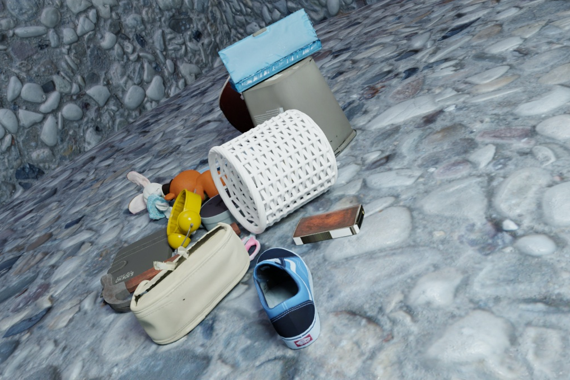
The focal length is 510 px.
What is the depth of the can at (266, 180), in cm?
117.1
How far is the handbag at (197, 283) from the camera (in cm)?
90.6
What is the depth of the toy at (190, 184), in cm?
130.8
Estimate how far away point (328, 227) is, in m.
0.910
